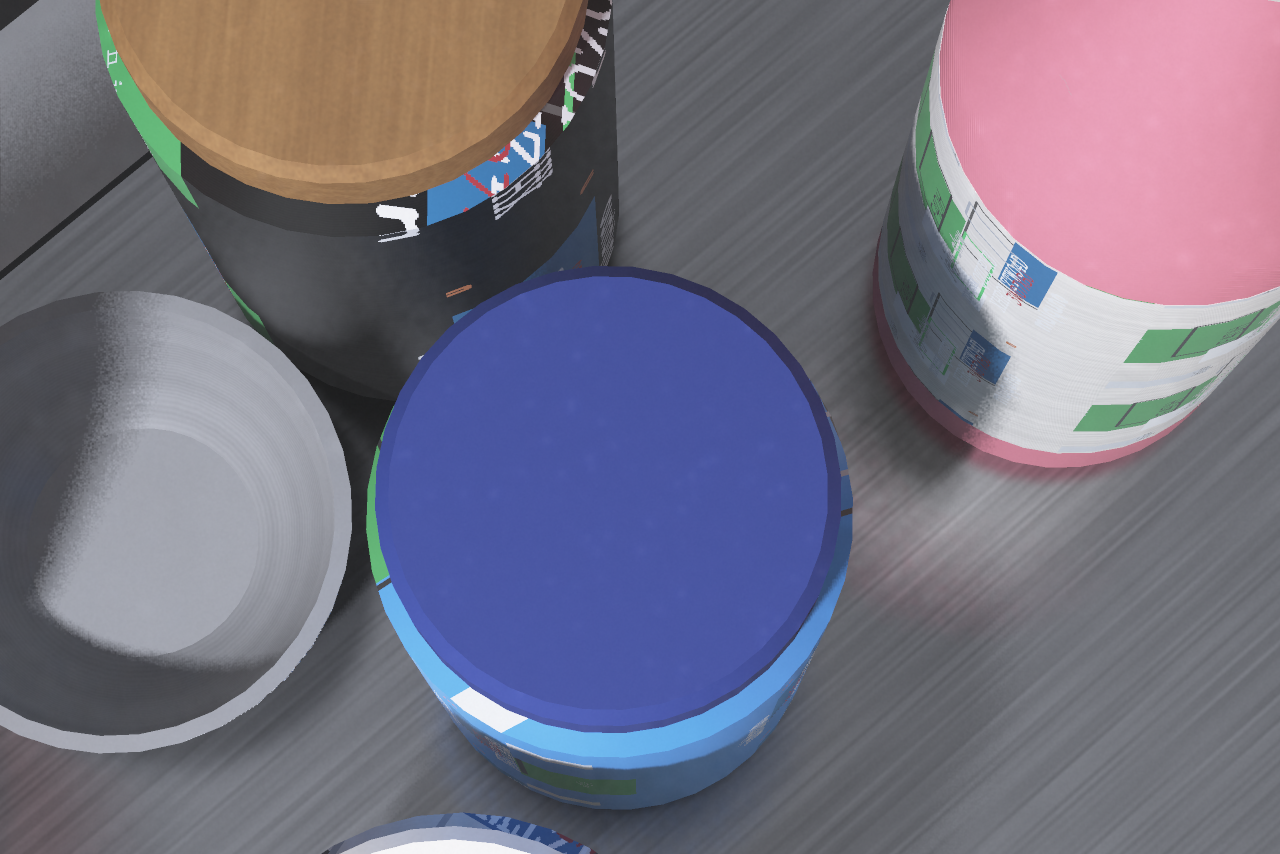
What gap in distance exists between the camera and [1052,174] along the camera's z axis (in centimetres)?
40.9

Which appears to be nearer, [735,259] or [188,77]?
[188,77]

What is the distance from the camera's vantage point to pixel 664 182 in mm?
574

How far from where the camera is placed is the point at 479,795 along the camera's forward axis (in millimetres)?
552

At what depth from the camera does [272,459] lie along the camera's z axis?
0.555 metres

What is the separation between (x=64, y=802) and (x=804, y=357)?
0.518 ft

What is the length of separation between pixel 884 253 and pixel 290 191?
144 mm

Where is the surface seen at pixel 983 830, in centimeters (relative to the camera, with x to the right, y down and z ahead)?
(6.2, 7.3, 55.1)

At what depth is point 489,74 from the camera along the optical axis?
42.4 centimetres

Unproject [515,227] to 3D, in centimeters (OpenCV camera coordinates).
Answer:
(-1.9, -3.0, 46.6)

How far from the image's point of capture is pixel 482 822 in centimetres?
45.0

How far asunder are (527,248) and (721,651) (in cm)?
9.3

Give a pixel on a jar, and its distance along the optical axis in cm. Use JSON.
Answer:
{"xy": [610, 532], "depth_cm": 41.9}

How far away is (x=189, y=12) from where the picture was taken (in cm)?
42.6

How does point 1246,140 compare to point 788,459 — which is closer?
point 1246,140

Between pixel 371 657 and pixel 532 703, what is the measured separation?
145 mm

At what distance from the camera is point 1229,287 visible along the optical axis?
0.425 m

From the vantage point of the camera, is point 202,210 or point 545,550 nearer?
point 545,550
